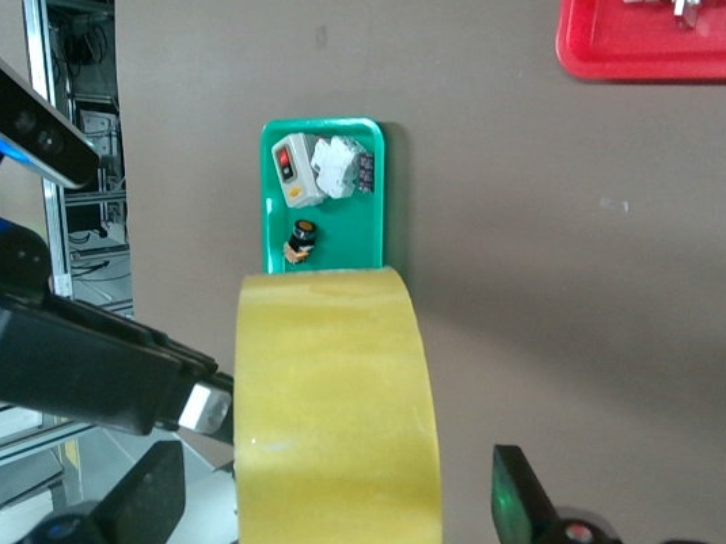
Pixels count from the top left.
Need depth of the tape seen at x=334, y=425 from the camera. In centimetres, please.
about 13.5 cm

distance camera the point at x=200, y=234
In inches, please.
about 42.7 in

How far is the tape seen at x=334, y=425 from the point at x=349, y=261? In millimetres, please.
about 653 mm

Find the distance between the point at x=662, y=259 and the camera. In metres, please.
about 0.497 m

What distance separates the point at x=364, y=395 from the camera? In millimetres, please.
about 138 mm

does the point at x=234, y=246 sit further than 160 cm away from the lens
no

